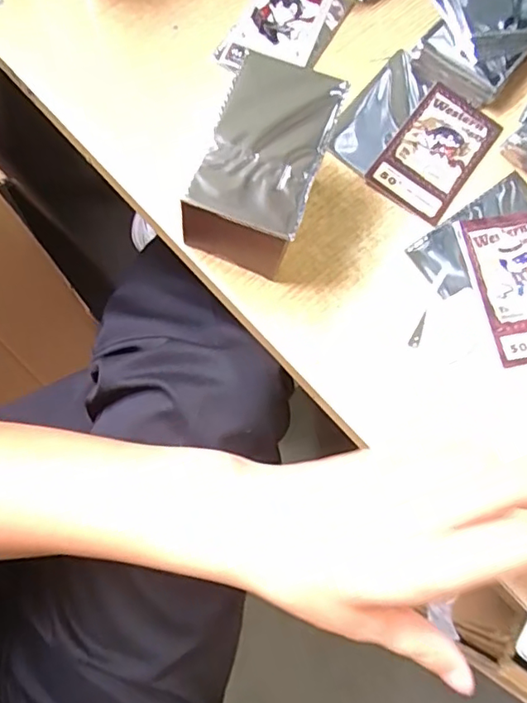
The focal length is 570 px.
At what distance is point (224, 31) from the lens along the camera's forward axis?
0.46m

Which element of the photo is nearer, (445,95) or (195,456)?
(195,456)

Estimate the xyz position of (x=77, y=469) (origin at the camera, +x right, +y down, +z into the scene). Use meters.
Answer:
(-0.107, 0.067, 0.329)

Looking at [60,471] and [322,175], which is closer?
[60,471]

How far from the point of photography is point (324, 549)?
11.38 inches

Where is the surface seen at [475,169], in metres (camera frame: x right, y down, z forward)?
(0.166, -0.144, 0.444)

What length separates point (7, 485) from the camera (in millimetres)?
319

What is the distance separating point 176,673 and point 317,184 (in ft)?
1.18

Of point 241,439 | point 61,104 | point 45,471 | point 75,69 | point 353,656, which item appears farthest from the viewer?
point 353,656

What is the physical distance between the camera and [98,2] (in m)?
0.46

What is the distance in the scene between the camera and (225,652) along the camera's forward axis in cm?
43.8

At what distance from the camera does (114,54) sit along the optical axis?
505 mm

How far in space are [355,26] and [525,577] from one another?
43.5 cm

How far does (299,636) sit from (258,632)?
0.07m

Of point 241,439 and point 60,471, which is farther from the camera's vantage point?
point 241,439

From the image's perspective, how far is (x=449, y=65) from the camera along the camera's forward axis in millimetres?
461

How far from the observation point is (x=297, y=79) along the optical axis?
364mm

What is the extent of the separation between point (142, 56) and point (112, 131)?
14.3cm

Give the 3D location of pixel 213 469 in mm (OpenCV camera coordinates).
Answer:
(-28, 65, 320)

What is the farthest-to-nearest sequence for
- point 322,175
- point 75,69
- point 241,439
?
point 75,69 → point 322,175 → point 241,439

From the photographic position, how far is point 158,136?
0.62 m

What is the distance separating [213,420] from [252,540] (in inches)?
3.96

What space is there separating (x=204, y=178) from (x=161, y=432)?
167 millimetres
